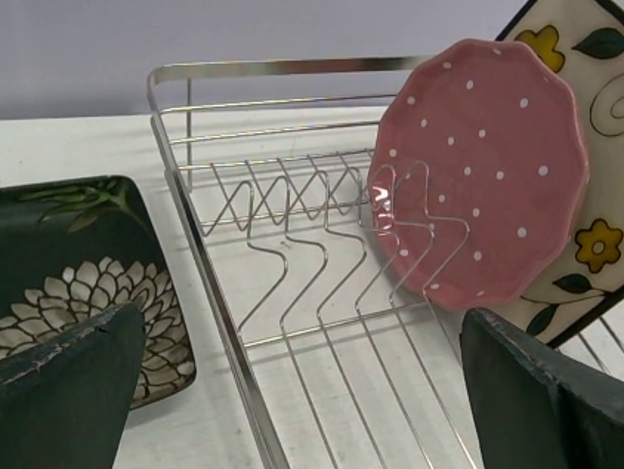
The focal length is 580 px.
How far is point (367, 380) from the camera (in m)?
0.426
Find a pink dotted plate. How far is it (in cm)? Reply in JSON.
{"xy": [476, 175], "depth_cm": 42.3}
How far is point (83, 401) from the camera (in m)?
0.114
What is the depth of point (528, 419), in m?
0.101
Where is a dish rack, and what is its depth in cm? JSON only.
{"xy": [371, 462], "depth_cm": 38.8}
